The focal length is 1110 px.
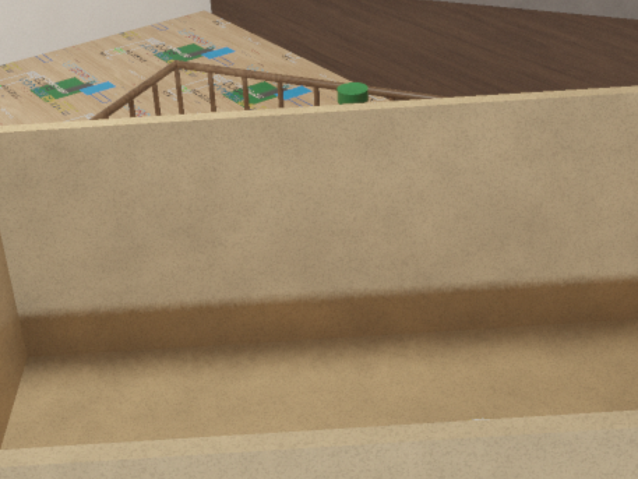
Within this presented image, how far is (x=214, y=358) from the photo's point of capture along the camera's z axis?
96.1 centimetres

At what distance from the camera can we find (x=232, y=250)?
3.045 ft

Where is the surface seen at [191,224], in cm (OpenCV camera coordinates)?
(-10.5, -1.3, 91.3)

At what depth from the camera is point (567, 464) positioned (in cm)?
54.8

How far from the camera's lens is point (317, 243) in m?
0.929

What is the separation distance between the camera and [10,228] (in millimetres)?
907

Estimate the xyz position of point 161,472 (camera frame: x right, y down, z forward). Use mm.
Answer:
(-76, 113, 538)

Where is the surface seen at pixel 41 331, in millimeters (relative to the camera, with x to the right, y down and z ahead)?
(-241, 80, 960)

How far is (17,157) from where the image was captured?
874mm

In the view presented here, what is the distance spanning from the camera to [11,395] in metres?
0.914

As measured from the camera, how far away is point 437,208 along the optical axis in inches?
36.11

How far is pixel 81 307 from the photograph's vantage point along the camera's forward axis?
95.0 cm
